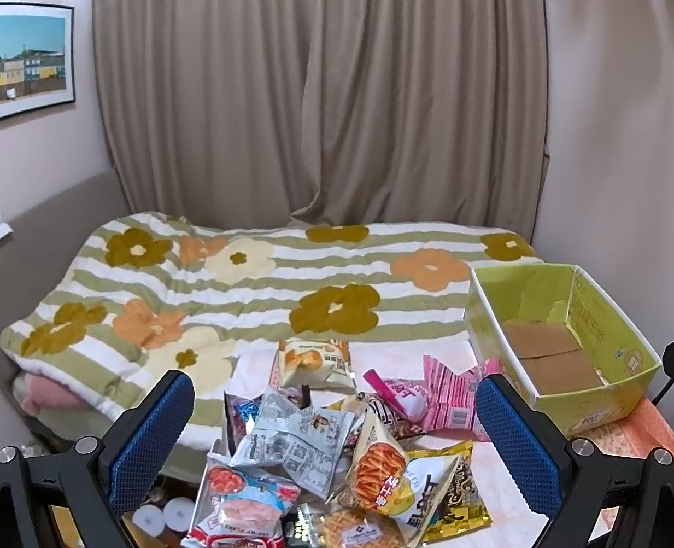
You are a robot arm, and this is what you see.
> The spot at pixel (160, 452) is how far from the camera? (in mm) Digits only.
80
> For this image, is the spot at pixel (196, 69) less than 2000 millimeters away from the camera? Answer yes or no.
yes
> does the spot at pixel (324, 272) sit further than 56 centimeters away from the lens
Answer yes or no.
yes
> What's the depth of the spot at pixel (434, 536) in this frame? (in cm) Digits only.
28.2
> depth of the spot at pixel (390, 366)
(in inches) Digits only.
21.6
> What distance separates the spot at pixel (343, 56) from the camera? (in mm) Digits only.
1202
